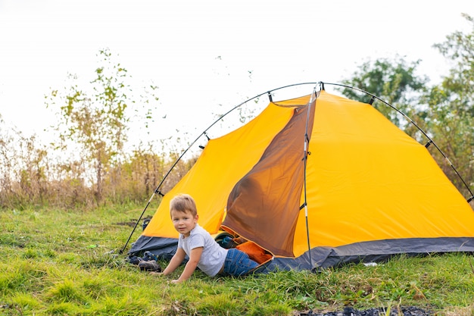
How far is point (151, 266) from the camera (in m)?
4.395
